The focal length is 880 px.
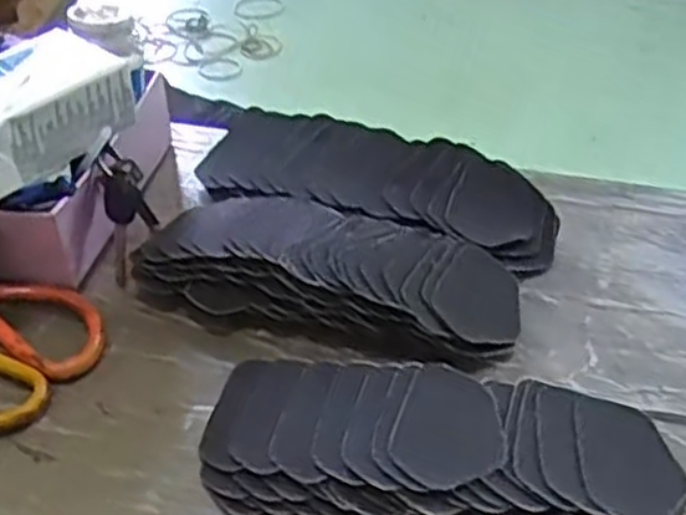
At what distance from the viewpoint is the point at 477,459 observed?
0.406m

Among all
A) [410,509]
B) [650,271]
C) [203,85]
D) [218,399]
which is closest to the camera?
[410,509]

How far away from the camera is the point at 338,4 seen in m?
0.863

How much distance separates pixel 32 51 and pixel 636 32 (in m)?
0.591

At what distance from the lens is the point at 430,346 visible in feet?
1.552

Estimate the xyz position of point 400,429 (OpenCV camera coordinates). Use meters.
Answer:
(0.027, 0.080, 0.407)

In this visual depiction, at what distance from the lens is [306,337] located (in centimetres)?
49.0

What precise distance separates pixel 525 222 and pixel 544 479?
0.604 feet

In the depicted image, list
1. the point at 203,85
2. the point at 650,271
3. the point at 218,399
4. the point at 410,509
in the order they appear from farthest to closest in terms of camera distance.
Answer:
the point at 203,85 → the point at 650,271 → the point at 218,399 → the point at 410,509

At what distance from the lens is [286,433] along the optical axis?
1.371ft

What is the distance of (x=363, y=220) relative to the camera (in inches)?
20.36

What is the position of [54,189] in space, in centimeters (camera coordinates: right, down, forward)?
(-15.0, -3.5, 45.6)

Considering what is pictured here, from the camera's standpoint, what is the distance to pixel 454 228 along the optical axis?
518 mm

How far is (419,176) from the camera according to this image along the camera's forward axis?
1.774 feet

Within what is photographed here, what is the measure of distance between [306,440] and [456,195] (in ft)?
0.625

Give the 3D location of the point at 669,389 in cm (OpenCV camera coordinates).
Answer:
(17.2, 7.0, 46.3)

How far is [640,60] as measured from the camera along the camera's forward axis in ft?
2.682

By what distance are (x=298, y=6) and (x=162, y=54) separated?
6.04 inches

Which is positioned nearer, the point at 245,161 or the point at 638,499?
the point at 638,499

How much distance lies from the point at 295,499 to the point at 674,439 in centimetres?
19.3

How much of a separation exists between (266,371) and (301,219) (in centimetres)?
10.2

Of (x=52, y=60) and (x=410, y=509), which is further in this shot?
(x=52, y=60)
